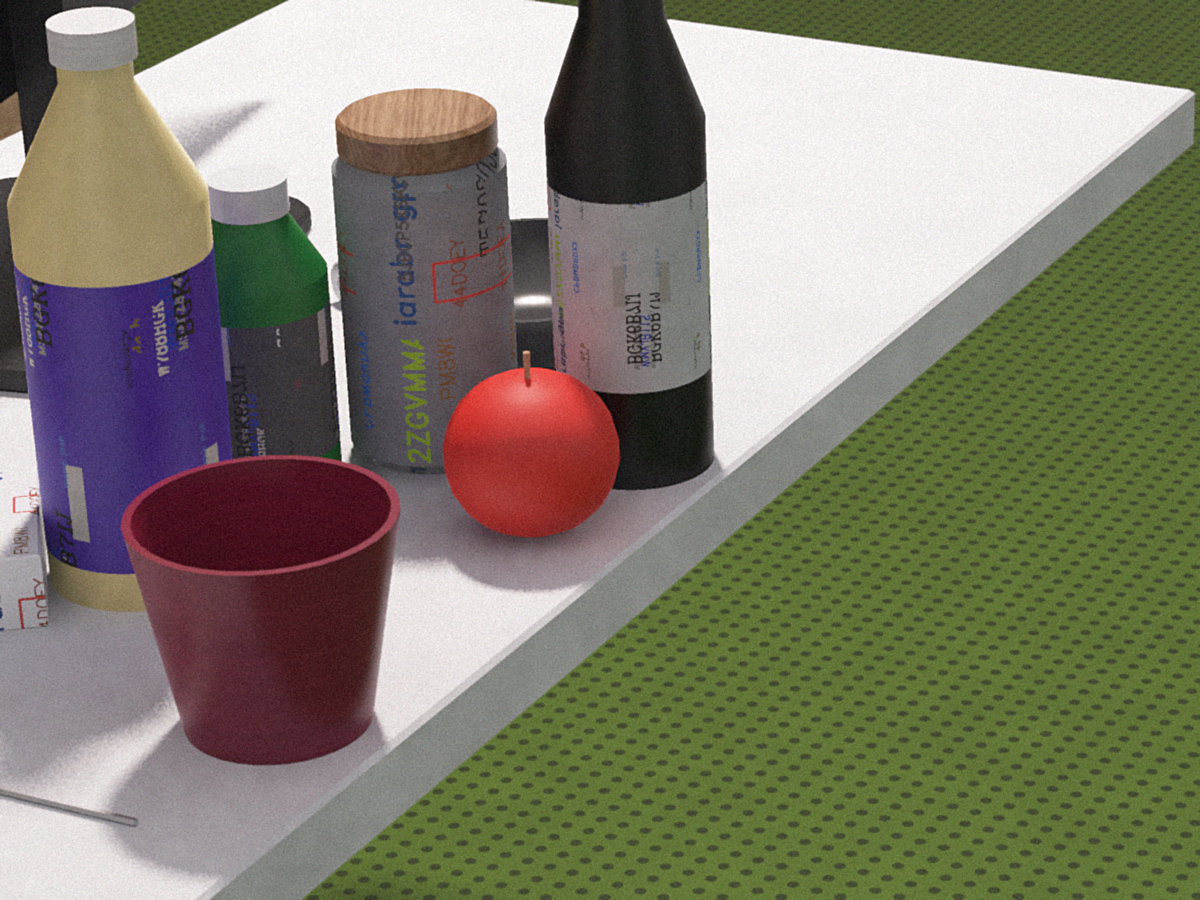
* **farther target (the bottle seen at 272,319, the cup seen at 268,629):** The bottle.
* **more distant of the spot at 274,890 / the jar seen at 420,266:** The jar seen at 420,266.
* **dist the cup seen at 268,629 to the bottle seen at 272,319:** 0.21 metres.
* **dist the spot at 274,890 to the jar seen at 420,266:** 0.29 metres.
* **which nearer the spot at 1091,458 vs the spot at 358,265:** The spot at 358,265.
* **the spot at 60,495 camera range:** 1.23 metres.
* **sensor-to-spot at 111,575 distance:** 1.24 metres.
